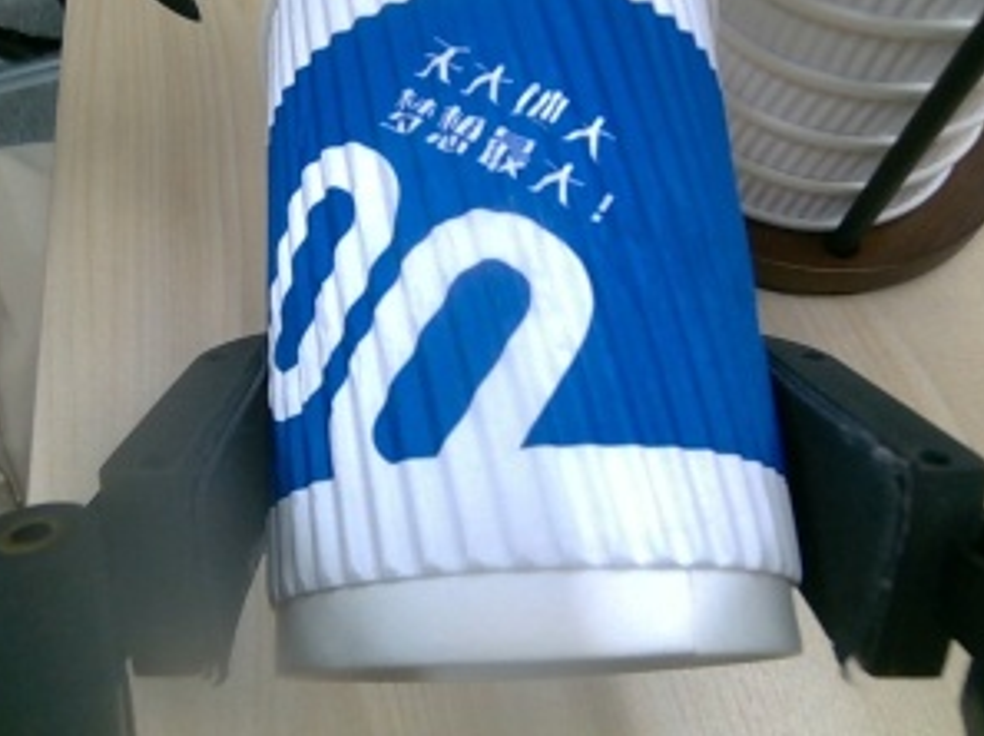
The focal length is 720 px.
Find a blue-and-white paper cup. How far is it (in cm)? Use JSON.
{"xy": [531, 518], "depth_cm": 5.8}
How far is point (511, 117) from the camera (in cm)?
6.6
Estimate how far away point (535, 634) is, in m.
0.056
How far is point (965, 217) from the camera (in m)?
0.185
